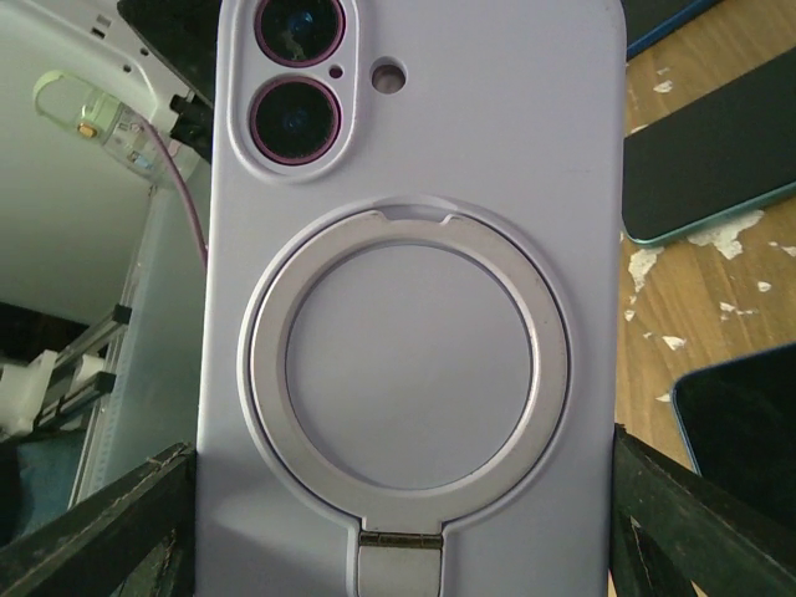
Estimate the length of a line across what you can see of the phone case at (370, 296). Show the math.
Actual size ≈ 7.2 cm
Opposite edges: (207, 291), (615, 304)
Size in the image = sqrt((615 - 207)^2 + (304 - 291)^2) = 408 px
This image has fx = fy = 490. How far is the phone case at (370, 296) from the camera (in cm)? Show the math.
Distance = focal length * actual size / size in the image = 490 * 7.2 / 408 = 8.6 cm
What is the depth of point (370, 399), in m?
0.086
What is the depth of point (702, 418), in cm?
20.0
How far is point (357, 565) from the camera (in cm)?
8.4
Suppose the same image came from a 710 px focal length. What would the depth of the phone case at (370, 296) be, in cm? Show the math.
Distance = focal length * actual size / size in the image = 710 * 7.2 / 408 = 12.5 cm
